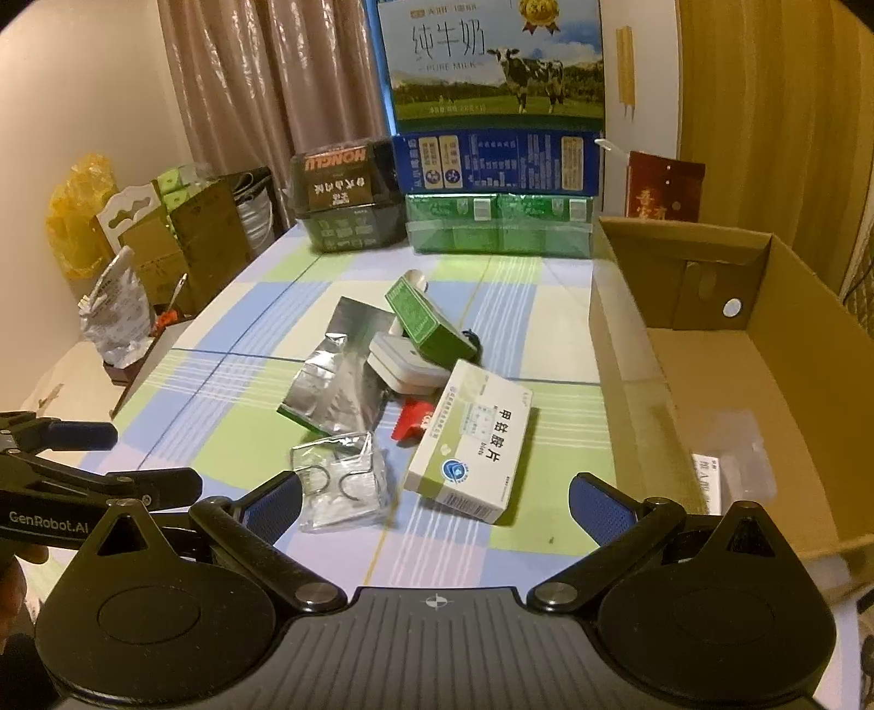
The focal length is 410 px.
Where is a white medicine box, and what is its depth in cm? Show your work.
Pixel: (472, 437)
Edges: (428, 422), (519, 460)
Size in the image = √((519 - 428)² + (460 - 422)²) = 99 px
True size ≈ 7.2 cm
Distance = focal length · true size / size in the image = 410 · 7.2 / 99 = 29.8 cm
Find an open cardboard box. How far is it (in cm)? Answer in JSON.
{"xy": [775, 382], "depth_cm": 32.2}
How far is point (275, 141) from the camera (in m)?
1.384
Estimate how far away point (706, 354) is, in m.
0.369
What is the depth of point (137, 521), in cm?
6.4
